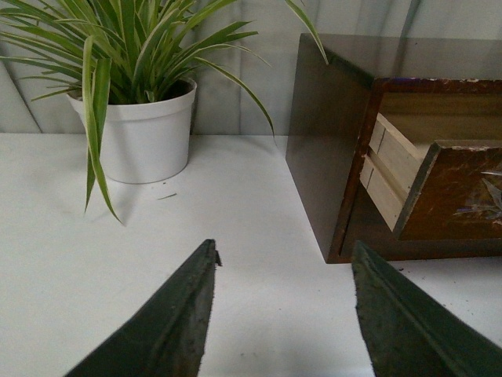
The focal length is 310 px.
[request] Operator question: is the drawer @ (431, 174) on the right of the gripper? Answer yes or no.
[reply] yes
[request] Going 0.037 m along the direction the fingers point: short of the drawer still? Answer yes or no.
[reply] yes
